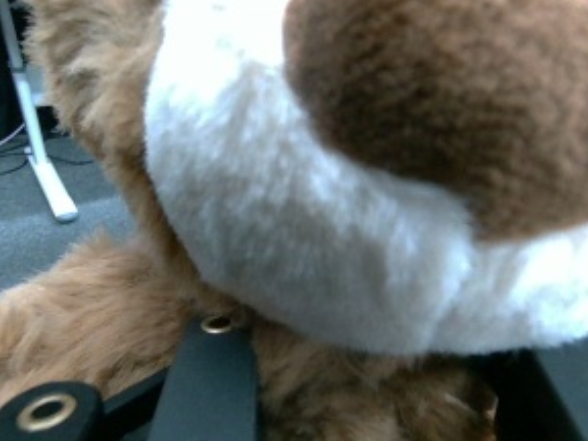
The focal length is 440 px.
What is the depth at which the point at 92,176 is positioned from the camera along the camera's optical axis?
1.74 meters

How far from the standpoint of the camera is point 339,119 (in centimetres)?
5.0

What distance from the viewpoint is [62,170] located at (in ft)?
5.70

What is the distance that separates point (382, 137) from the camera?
0.05 m

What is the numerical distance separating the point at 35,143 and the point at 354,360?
6.066 ft

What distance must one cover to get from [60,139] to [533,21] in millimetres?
2135

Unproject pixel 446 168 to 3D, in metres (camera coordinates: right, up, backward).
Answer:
(0.017, 0.006, -0.049)

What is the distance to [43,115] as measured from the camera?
6.061 feet

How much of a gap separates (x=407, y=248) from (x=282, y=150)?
1.9cm

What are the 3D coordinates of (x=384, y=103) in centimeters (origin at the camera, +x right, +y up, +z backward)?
(1.0, 1.3, -4.8)

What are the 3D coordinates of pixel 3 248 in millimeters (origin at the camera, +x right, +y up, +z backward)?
(-881, -84, -1378)

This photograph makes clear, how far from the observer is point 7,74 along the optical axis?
1.60 m

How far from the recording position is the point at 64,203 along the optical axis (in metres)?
1.53

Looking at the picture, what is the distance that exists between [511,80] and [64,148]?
2066 millimetres

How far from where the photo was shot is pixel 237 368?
65 millimetres

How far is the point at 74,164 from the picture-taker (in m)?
1.78
